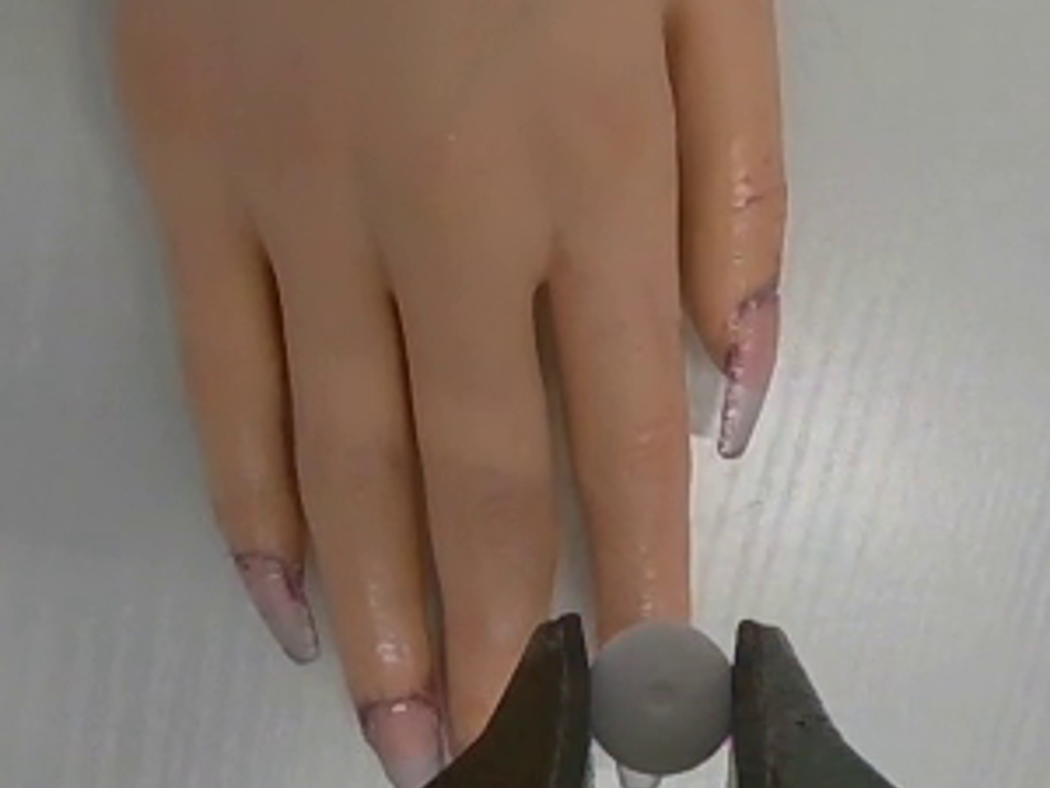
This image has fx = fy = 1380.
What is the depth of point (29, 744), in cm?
19.6
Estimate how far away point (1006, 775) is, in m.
0.238
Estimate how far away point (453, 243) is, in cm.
16.7
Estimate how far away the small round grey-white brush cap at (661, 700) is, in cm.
14.0
